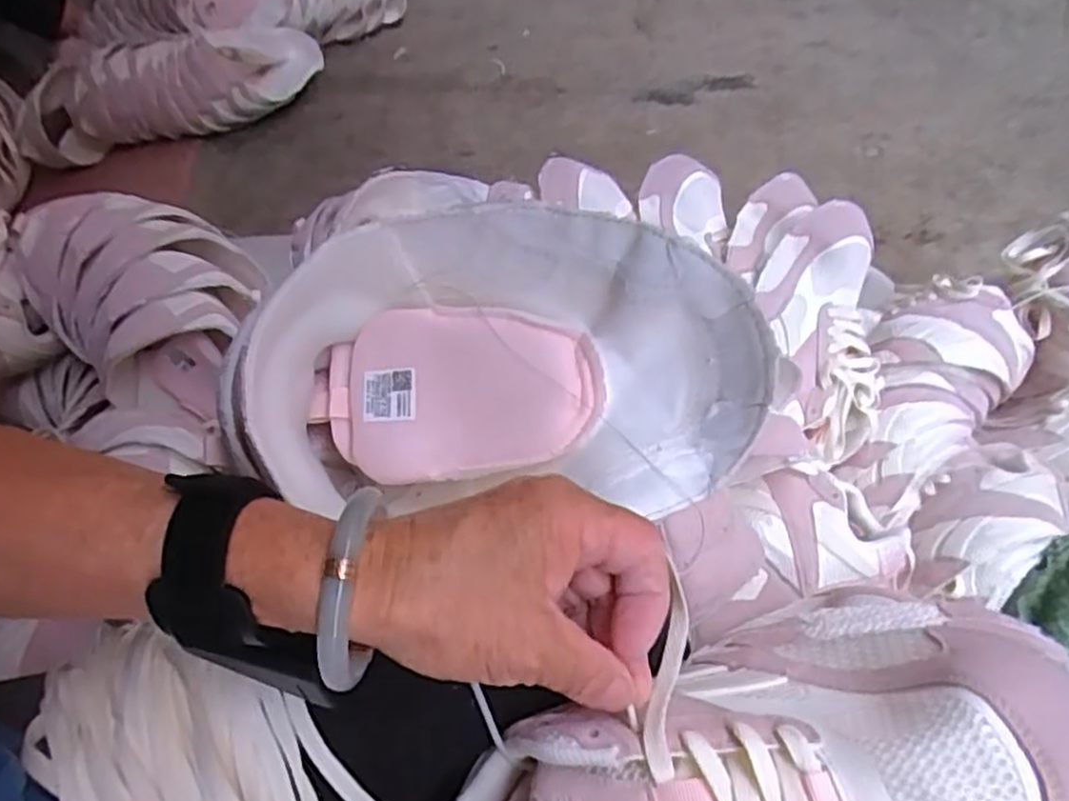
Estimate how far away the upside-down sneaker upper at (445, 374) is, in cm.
33.7
